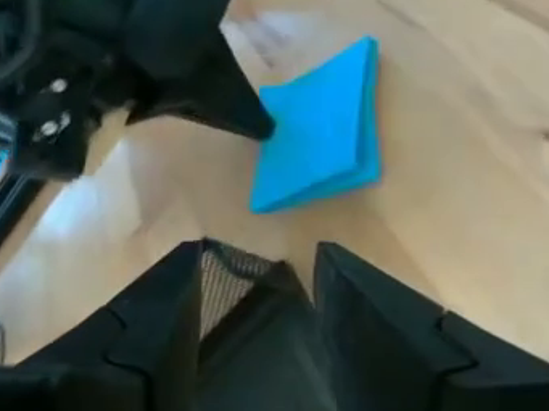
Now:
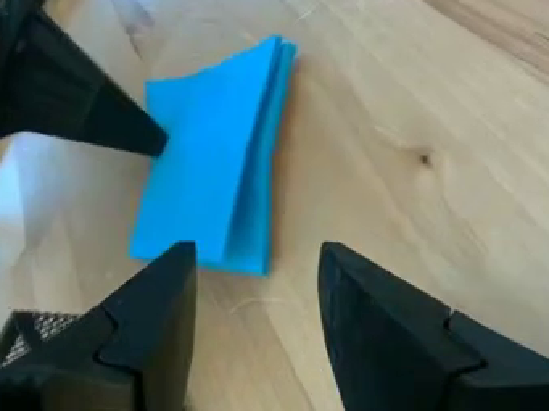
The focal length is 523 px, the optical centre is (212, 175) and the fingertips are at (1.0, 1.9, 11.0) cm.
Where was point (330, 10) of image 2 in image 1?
[465, 35]
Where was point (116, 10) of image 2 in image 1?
[247, 36]
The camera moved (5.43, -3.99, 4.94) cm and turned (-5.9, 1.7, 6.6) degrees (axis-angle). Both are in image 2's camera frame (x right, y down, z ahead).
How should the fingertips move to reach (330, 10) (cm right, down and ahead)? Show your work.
Same point in image 1: (465, 35)
Lens distortion: small
With the camera's turn undone = (465, 35) rotated by (5.9, -1.7, -6.6) degrees = (434, -50)
Parallax in x = 434 − 330 = 104 px
Pixels from centre = 434 − 212 = 222 px
Depth = (focal length × move right − pixels from centre × move ahead) ÷ parallax = (523 × 5.43 − 222 × 4.94) ÷ 104 = (2839.89 − 1096.68) ÷ 104 = 1743.21 ÷ 104 = 16.8 cm
Right of the camera = (x − centre x) × depth ÷ focal length = (330 − 212) × 16.8 ÷ 523 = 3.8 cm
Down from the camera = (y − centre y) × depth ÷ focal length = (10 − 175) × 16.8 ÷ 523 = -5.3 cm
From the fingertips = (right, down, depth) − fingertips = (3.8, -5.3, 16.8) − (1.0, 1.9, 11.0) = (2.8, -7.2, 5.8) cm
If I closed now, would that point be between the fingertips? no
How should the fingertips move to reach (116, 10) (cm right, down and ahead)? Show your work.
Same point in image 1: (247, 36)
Lens distortion: small
With the camera's turn undone = (247, 36) rotated by (5.9, -1.7, -6.6) degrees = (212, -26)
Parallax in x = 212 − 116 = 96 px
Pixels from centre = 212 − 212 = 0 px
Depth = (focal length × move right − pixels from centre × move ahead) ÷ parallax = (523 × 5.43 − 0 × 4.94) ÷ 96 = (2839.89 − 0) ÷ 96 = 2839.89 ÷ 96 = 29.6 cm
Right of the camera = (x − centre x) × depth ÷ focal length = (116 − 212) × 29.6 ÷ 523 = -5.4 cm
Down from the camera = (y − centre y) × depth ÷ focal length = (10 − 175) × 29.6 ÷ 523 = -9.3 cm
From the fingertips = (right, down, depth) − fingertips = (-5.4, -9.3, 29.6) − (1.0, 1.9, 11.0) = (-6.4, -11.2, 18.6) cm
If I closed now, would that point be between the fingertips? no
